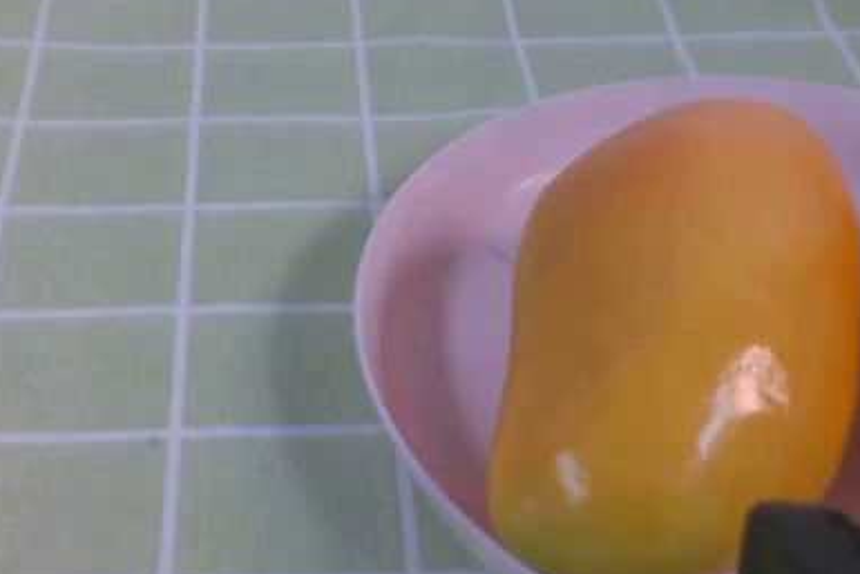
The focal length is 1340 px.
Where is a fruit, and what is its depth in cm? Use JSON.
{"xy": [686, 367], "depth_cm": 23.0}
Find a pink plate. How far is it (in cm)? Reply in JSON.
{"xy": [434, 278], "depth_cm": 32.4}
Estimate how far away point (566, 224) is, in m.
0.265
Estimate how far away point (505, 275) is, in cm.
33.0
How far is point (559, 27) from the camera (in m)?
0.425
